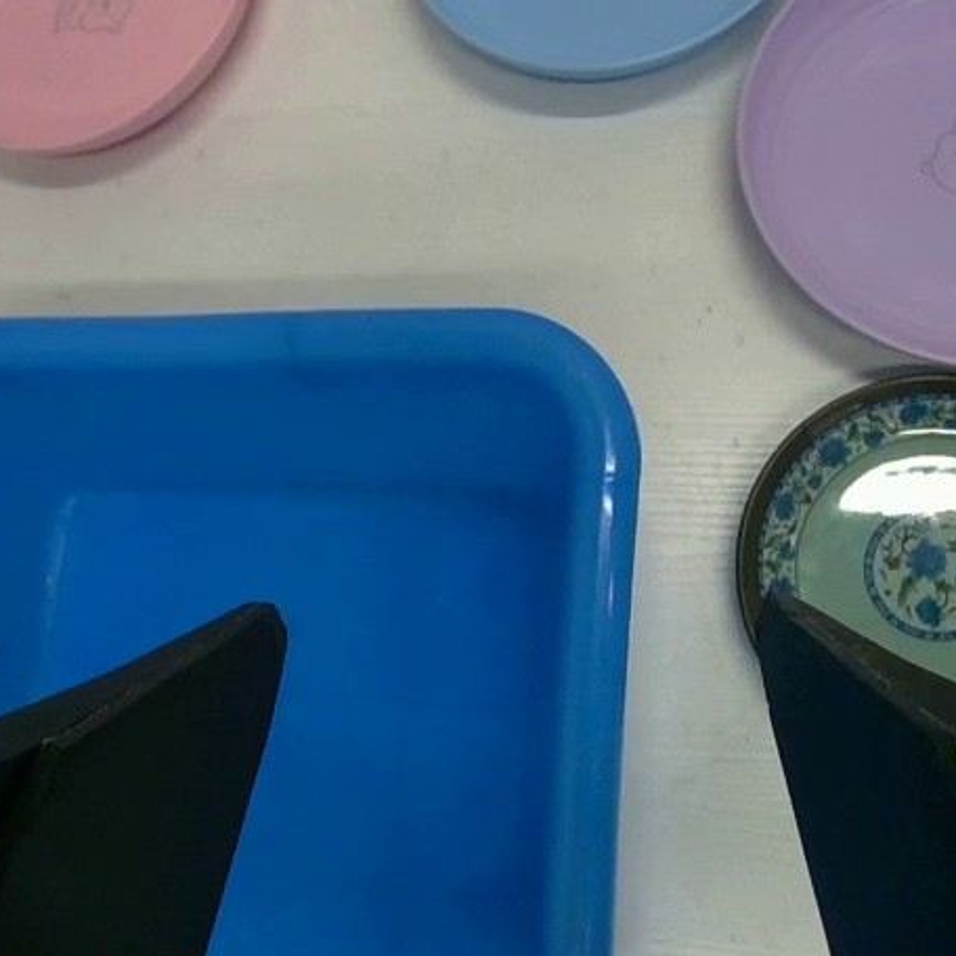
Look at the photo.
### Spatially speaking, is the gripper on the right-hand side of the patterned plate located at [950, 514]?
no

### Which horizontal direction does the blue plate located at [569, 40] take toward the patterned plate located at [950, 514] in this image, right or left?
right

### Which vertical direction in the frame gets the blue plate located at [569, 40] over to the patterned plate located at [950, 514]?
down

